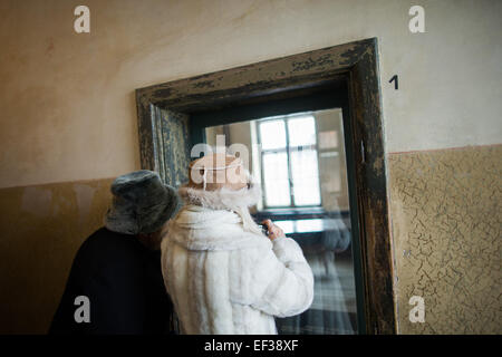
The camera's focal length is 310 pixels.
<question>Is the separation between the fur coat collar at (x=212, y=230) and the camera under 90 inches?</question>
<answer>Yep.</answer>
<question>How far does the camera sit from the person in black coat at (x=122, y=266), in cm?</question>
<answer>131.0 centimeters.</answer>
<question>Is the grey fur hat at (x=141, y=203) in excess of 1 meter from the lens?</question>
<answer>Yep.</answer>
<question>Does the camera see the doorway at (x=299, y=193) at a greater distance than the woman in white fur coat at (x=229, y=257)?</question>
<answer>Yep.</answer>
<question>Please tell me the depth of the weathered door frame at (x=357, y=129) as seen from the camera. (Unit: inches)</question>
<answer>52.3 inches.</answer>
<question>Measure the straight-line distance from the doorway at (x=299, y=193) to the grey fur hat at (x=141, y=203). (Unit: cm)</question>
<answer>82.3 centimeters.</answer>
